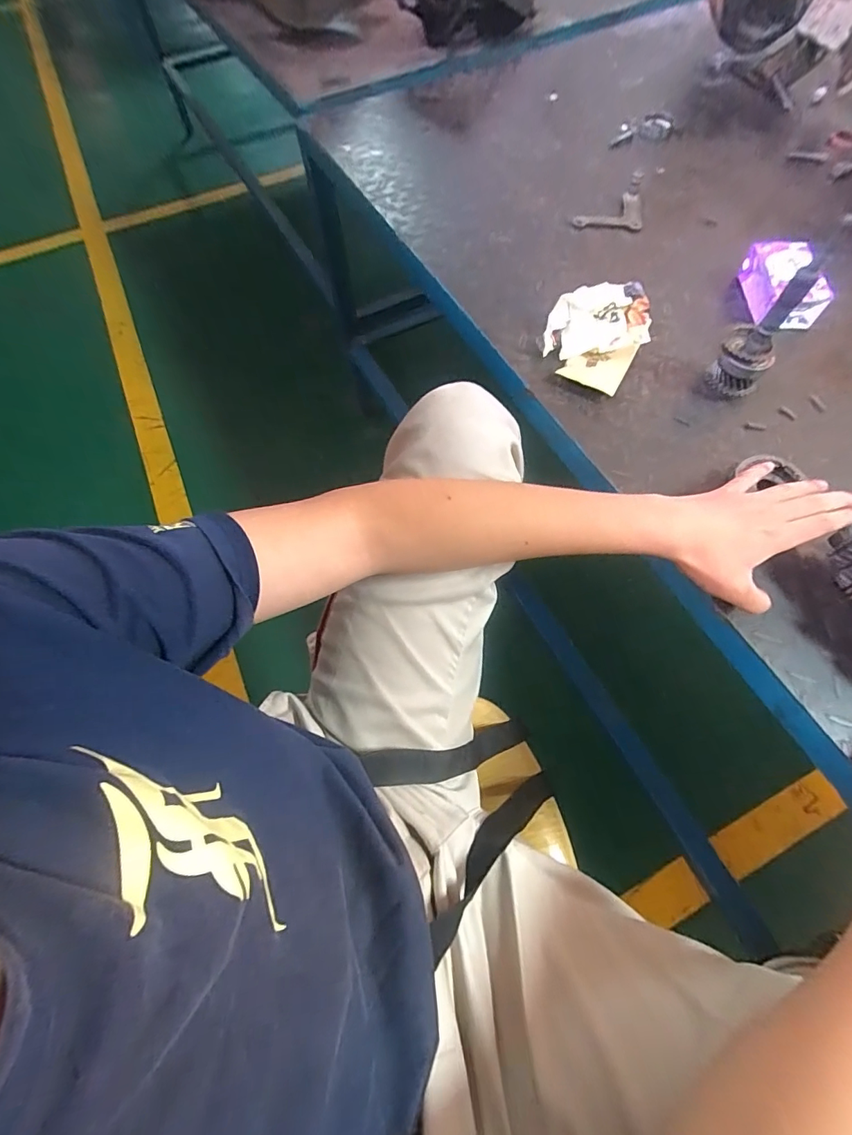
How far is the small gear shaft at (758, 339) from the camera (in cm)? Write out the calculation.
Opposite edges: (820, 263), (714, 394)
Physical size ≈ 17.4 cm
Size in the image = √((820 − 714)² + (394 − 263)²) = 169 px
Focal length ≈ 450 px
Distance from the camera = focal length × physical size ÷ size in the image = 450 × 17.4 ÷ 169 = 46.3 cm
